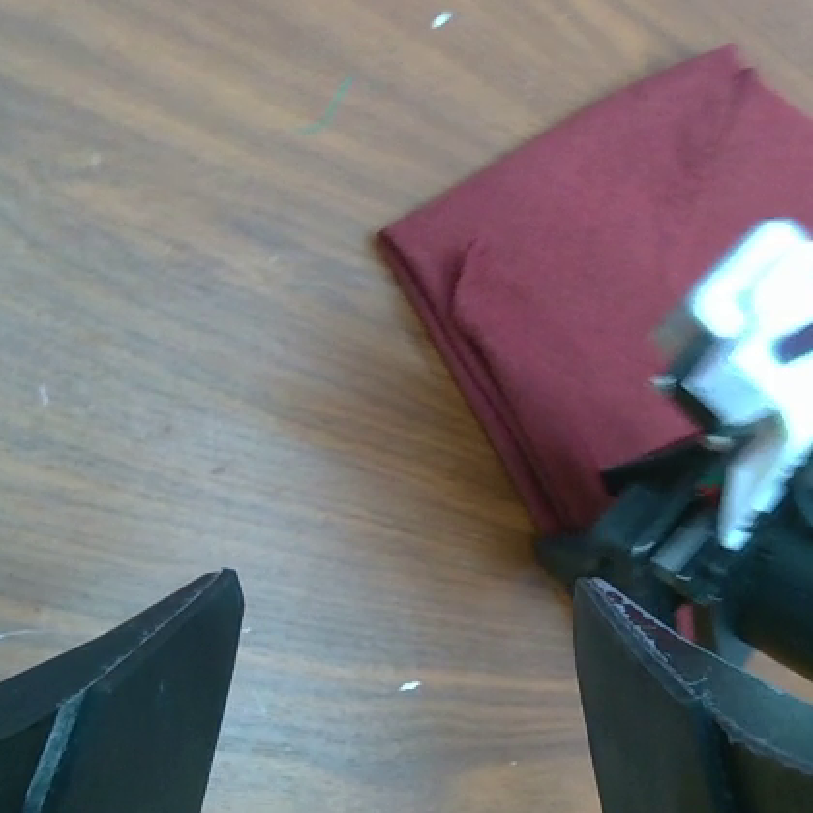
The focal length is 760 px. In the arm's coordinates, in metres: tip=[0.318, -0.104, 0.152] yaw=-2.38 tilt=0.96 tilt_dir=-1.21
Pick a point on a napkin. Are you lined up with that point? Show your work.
Napkin: pixel (626, 252)
Going straight down, the gripper lands at: (225, 544)
Offset right in the picture ≈ 0.185 m
Offset up in the picture ≈ 0.133 m
Picture right, in the arm's axes = (cos(yaw), sin(yaw)) = (cos(-2.38), sin(-2.38)) = (-0.724, -0.690)
Picture up, in the arm's axes = (-sin(yaw), cos(yaw)) = (0.690, -0.724)
Move = offset right · picture right + offset up · picture up = 0.185 · (-0.724, -0.690) + 0.133 · (0.690, -0.724) = (-0.042, -0.224) m
Goal = tip + move = (0.318, -0.104) + (-0.042, -0.224) = (0.276, -0.328) m
Length of the move = √((-0.042)² + (-0.224)²) = 0.228 m
Lined up (within 0.02 m)? 0.228 ≥ 0.02, so no
